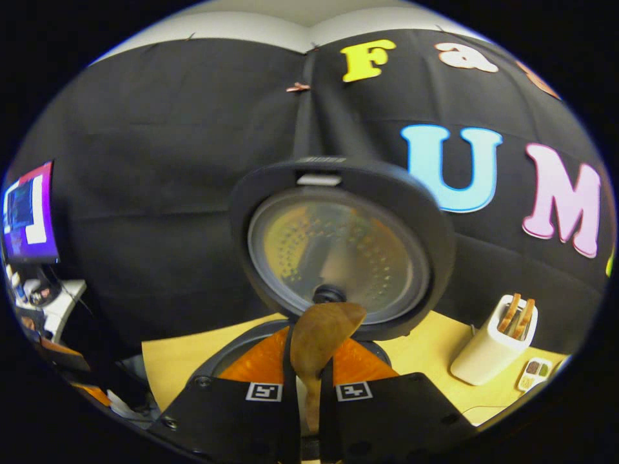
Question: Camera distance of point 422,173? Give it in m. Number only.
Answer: 0.585

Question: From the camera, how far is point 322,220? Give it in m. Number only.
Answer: 0.180

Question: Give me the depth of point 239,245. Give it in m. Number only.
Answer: 0.235

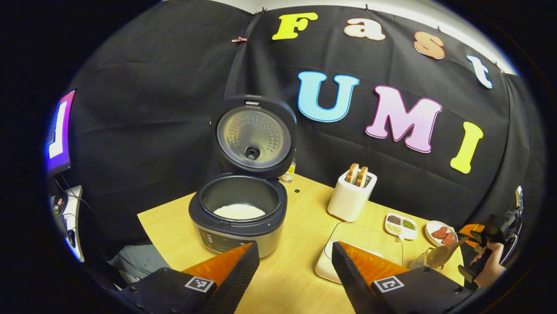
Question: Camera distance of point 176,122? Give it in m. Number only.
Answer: 0.828

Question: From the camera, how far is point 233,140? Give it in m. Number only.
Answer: 0.467

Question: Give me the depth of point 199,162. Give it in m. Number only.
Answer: 1.049

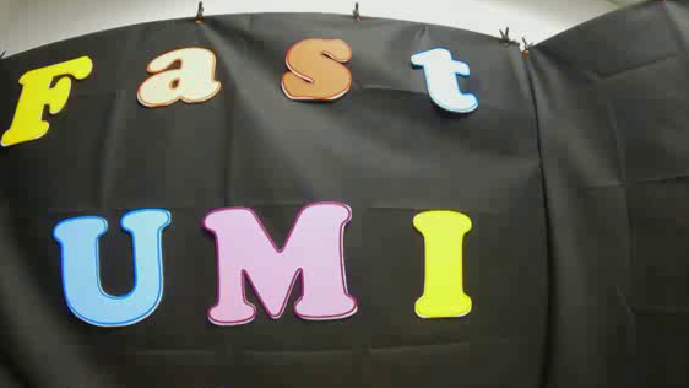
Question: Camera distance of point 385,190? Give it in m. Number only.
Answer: 1.038

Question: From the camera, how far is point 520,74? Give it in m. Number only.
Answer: 1.410

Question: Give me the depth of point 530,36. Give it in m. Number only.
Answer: 1.590

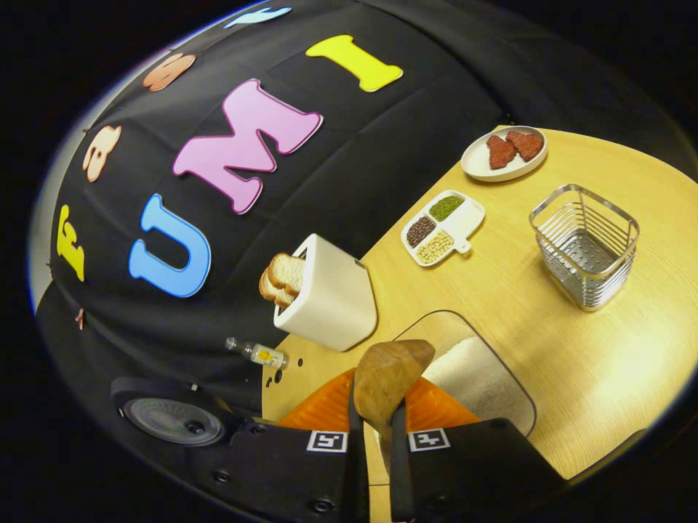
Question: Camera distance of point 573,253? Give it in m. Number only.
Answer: 0.178

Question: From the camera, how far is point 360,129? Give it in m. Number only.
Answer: 0.533

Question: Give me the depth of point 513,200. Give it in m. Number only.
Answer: 0.307

